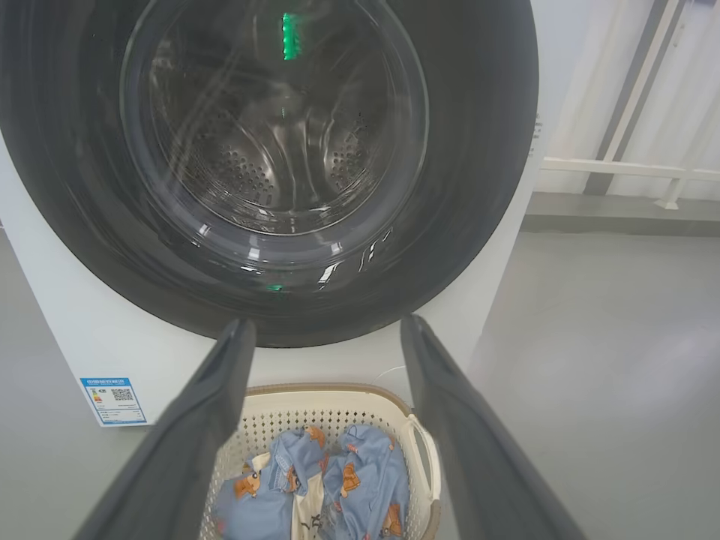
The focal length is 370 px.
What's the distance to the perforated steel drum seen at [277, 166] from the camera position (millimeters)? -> About 422 mm.
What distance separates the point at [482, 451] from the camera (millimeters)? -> Its depth is about 74 mm.
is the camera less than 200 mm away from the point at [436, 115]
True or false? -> false
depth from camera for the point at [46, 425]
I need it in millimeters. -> Roughly 553 mm.
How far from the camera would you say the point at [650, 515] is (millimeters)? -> Around 548 mm.
